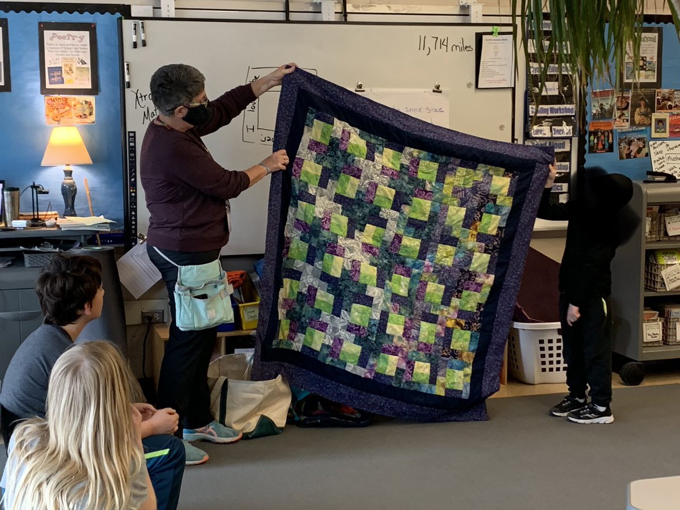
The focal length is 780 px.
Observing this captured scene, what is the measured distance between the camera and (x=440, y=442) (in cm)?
304

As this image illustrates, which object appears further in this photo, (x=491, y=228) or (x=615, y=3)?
(x=491, y=228)

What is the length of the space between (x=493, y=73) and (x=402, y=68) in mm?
468

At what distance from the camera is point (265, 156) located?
12.1 feet

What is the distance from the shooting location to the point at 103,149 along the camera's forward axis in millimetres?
3516

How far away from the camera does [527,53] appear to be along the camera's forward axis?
1.50 m

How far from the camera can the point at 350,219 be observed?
3170 mm

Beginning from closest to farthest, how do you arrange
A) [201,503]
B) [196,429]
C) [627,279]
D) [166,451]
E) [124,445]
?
[124,445], [166,451], [201,503], [196,429], [627,279]

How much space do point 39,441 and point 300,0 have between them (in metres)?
2.71

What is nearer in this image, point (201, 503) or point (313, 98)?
point (201, 503)

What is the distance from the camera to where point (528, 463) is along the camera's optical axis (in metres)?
2.84

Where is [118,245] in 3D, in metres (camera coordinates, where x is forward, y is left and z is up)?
(3.58, 1.02, 0.04)

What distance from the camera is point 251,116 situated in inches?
143

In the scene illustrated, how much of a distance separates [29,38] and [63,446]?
7.99 feet

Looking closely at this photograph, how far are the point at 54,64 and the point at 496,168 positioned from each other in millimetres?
1960

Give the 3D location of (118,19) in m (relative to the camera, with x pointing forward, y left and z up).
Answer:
(3.44, 0.98, 1.03)

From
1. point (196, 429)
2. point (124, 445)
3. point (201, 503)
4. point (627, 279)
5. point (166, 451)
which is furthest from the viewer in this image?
point (627, 279)

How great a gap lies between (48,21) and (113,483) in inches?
99.7

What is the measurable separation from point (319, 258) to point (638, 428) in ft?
4.84

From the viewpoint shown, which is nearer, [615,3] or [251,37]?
[615,3]

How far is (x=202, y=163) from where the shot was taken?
2.80 metres

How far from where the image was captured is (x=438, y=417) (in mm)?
3262

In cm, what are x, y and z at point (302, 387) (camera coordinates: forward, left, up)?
(321, 15, -54)
